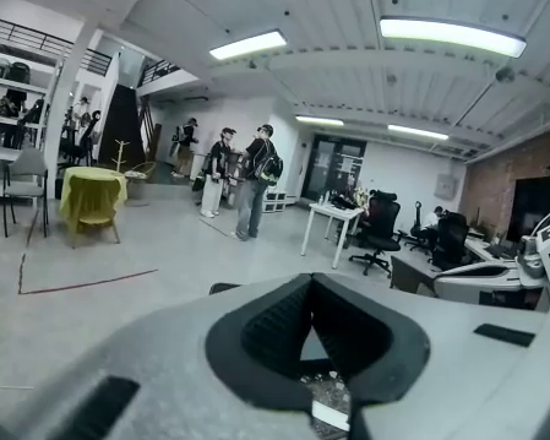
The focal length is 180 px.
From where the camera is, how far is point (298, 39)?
1.717 m

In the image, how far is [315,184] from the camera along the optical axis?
495.7cm

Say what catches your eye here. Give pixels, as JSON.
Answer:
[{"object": "yellow-draped table", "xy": [94, 197]}]

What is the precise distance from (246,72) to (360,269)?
3.975 meters

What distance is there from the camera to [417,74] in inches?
61.27

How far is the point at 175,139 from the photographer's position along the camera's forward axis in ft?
14.828

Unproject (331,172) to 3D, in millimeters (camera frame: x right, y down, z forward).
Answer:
(1514, -1278, 4708)

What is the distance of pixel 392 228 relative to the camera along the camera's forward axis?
8.165 feet

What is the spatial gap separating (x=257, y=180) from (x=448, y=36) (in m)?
2.582

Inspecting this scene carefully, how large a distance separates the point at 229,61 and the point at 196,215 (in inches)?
114.03

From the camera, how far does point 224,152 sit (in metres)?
3.121

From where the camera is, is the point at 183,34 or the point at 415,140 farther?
the point at 415,140

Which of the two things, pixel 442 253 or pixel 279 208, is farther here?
pixel 279 208

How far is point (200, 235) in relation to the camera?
262.2cm

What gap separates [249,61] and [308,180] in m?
3.444

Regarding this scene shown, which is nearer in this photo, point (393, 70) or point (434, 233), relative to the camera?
point (393, 70)

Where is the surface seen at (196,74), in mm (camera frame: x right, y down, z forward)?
(-1774, -2904, 3048)

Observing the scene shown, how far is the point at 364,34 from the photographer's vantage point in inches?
50.33
